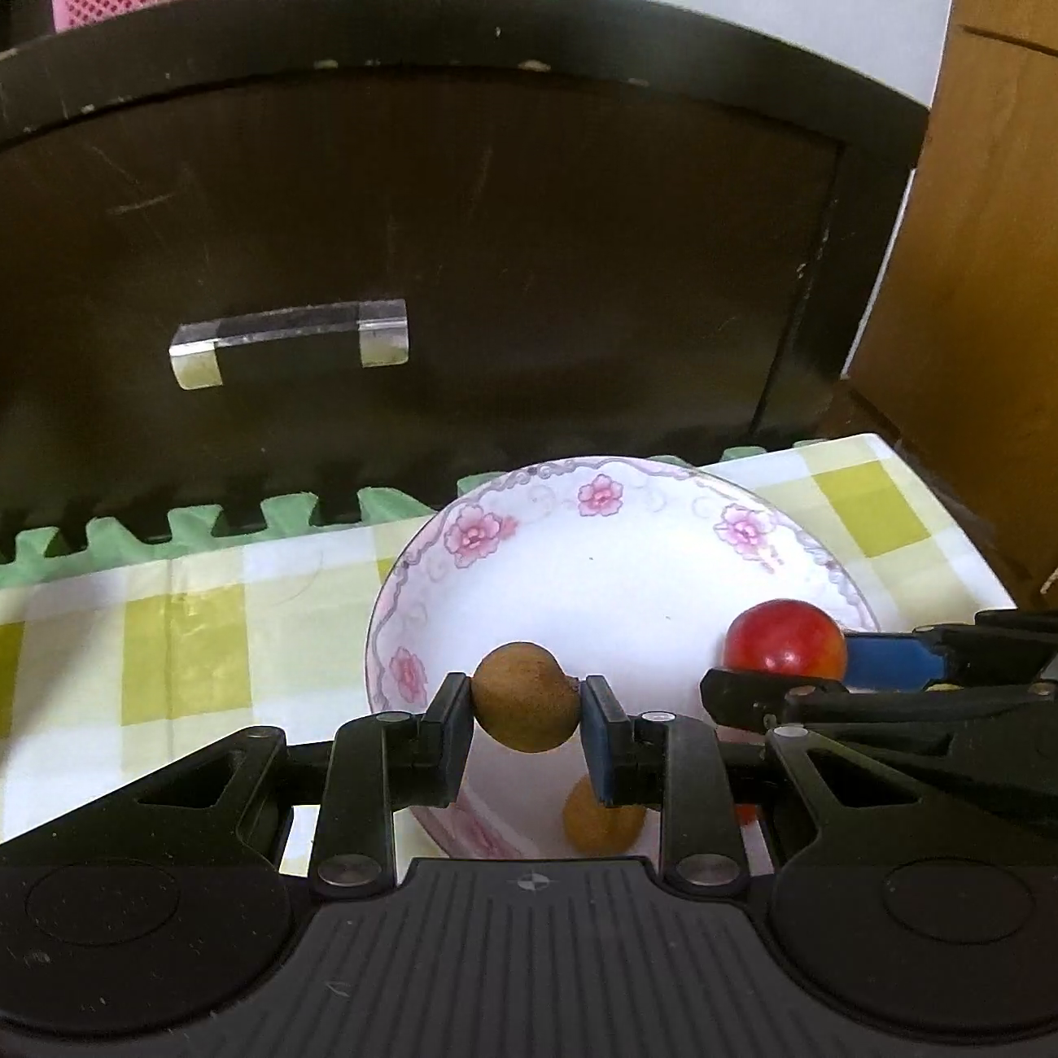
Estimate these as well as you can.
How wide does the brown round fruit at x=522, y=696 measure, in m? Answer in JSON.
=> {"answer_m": 0.028}
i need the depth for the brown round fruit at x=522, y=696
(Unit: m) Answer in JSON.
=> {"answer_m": 0.141}
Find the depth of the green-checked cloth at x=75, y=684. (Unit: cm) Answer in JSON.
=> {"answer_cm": 18.7}
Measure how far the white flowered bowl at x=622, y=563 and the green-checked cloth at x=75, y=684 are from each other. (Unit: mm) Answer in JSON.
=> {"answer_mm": 230}
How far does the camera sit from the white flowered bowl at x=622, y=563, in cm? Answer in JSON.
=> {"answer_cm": 24.6}
